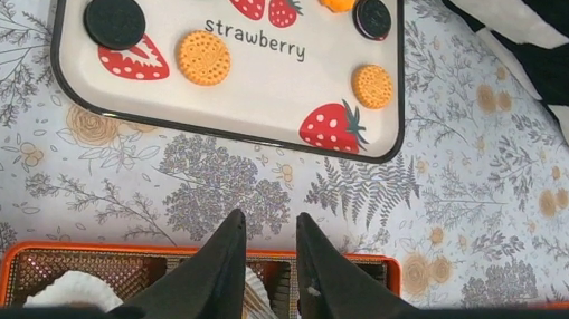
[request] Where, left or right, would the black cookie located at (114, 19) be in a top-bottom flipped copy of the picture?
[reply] left
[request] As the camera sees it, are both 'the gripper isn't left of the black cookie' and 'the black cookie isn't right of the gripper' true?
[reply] yes
